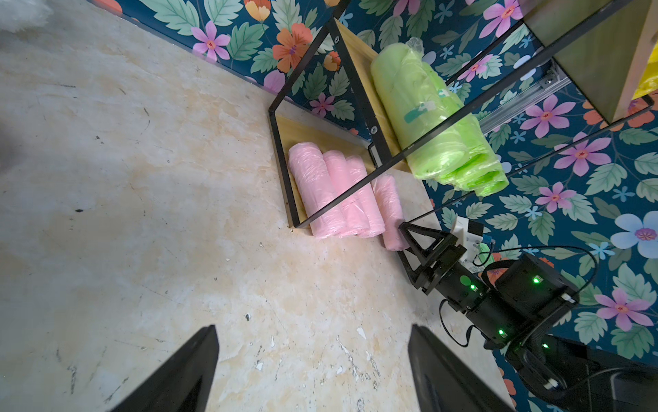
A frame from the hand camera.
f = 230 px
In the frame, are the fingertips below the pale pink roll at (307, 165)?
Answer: Yes
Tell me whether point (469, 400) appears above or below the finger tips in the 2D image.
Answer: Below
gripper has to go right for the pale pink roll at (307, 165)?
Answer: No
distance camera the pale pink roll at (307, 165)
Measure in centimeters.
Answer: 33.8 cm
